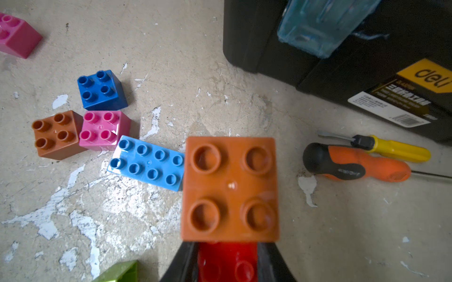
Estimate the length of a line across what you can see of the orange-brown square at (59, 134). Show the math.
Actual size ≈ 3.7 cm
Edge pixels: (55, 115), (64, 158)
Apparent size = √((64 - 55)² + (158 - 115)²) = 44 px
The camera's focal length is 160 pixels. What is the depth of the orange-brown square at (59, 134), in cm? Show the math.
Distance = focal length × actual size / apparent size = 160 × 3.7 / 44 = 13.5 cm
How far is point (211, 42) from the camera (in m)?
0.205
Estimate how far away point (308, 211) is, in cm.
16.2
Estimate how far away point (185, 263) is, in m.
0.064
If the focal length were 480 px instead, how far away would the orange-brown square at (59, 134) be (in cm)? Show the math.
Distance = focal length × actual size / apparent size = 480 × 3.7 / 44 = 40.4 cm
